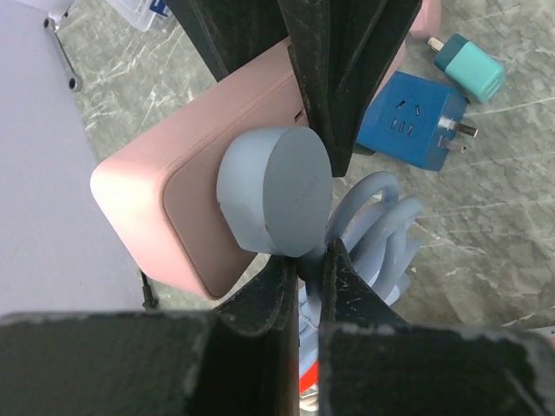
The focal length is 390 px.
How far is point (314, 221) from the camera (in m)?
0.12
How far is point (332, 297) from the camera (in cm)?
8.9
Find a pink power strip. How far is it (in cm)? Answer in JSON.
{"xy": [153, 183], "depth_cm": 9.2}
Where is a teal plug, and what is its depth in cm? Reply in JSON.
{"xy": [466, 64], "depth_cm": 27.8}
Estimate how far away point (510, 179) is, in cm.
30.5
